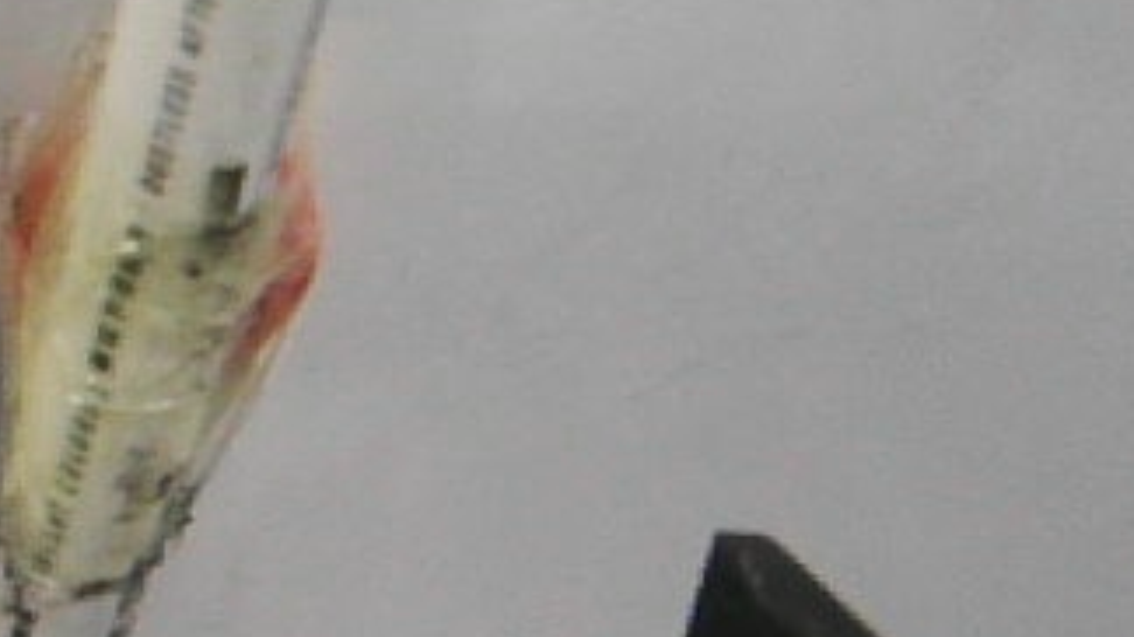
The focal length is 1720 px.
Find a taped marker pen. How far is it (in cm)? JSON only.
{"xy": [152, 271], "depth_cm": 13.5}
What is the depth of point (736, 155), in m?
0.178
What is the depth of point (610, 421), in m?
0.193
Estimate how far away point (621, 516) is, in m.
0.202
